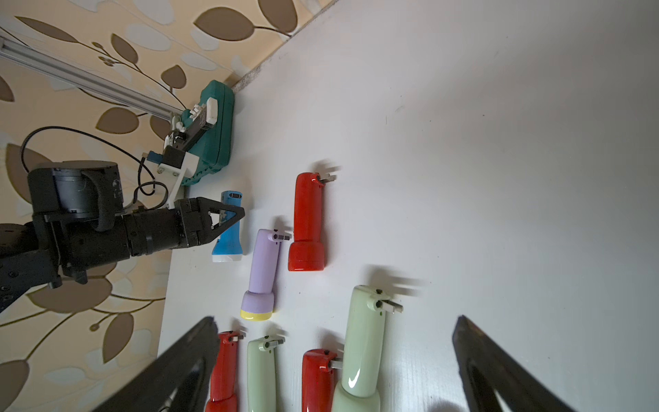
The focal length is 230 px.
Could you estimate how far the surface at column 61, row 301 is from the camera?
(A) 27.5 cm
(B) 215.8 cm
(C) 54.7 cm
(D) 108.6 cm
C
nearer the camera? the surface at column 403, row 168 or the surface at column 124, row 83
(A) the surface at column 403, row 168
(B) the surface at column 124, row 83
A
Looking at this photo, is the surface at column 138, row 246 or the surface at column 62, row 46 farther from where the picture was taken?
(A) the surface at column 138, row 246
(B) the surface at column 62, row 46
B
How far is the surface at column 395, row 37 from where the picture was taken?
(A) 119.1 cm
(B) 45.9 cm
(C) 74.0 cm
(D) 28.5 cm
D
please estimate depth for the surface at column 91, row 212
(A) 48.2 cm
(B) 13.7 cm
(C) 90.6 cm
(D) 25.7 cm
D
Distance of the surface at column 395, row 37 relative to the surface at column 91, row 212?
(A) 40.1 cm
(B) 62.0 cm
A
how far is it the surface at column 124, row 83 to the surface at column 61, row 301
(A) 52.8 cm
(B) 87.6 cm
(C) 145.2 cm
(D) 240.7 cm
A
